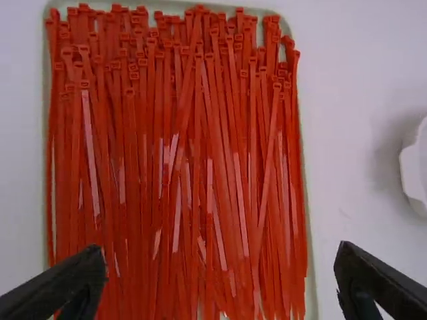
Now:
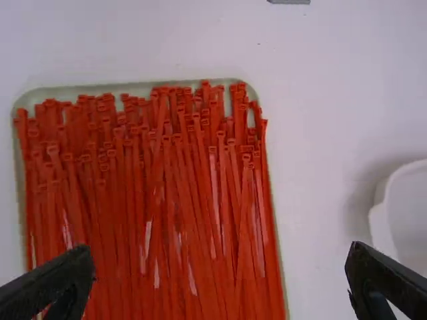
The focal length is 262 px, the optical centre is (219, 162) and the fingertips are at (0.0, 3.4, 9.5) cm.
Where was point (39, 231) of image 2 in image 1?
[61, 135]
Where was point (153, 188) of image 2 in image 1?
[182, 104]
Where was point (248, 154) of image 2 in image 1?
[279, 84]
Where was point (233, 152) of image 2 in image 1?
[264, 80]
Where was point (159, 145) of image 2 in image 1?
[191, 62]
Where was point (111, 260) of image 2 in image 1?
[133, 174]
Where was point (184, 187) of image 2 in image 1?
[213, 107]
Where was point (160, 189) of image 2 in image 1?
[189, 107]
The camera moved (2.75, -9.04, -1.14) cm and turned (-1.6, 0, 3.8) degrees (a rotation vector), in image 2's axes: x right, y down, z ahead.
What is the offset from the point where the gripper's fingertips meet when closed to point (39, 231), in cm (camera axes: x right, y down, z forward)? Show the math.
Same point in image 1: (61, 135)
Lens distortion: small
Corrected for the turn = (61, 135) rotated by (1.6, 0, -3.8) degrees = (59, 138)
Parallax in y = 138 - 231 = -93 px
Pixels from centre = 138 - 162 = -24 px
Depth = (focal length * move down - pixels from centre * move ahead) / parallax = (262 * (-9.04) - (-24) * (-1.14)) / (-93) = (-2368.48 - 27.36) / (-93) = -2395.84 / (-93) = 25.8 cm
Right of the camera ≈ -18.0 cm
Down from the camera ≈ 6.9 cm
From the fingertips = (right, down, depth) - fingertips = (-18.0, 6.9, 25.8) - (0.0, 3.4, 9.5) = (-18.0, 3.5, 16.3) cm
If I closed now, would that point be between the fingertips? no
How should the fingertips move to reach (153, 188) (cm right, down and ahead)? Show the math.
Same point in image 1: (182, 104)
Lens distortion: small
Corrected for the turn = (182, 104) rotated by (1.6, 0, -3.8) degrees = (178, 99)
Parallax in y = 99 - 188 = -89 px
Pixels from centre = 99 - 162 = -63 px
Depth = (focal length * move down - pixels from centre * move ahead) / parallax = (262 * (-9.04) - (-63) * (-1.14)) / (-89) = (-2368.48 - 71.82) / (-89) = -2440.3 / (-89) = 27.4 cm
Right of the camera = (x - centre x) * depth / focal length = (153 - 219) * 27.4 / 262 = -6.9 cm
Down from the camera = (y - centre y) * depth / focal length = (188 - 162) * 27.4 / 262 = 2.7 cm
From the fingertips = (right, down, depth) - fingertips = (-6.9, 2.7, 27.4) - (0.0, 3.4, 9.5) = (-6.9, -0.7, 17.9) cm
If I closed now, would that point be between the fingertips? no
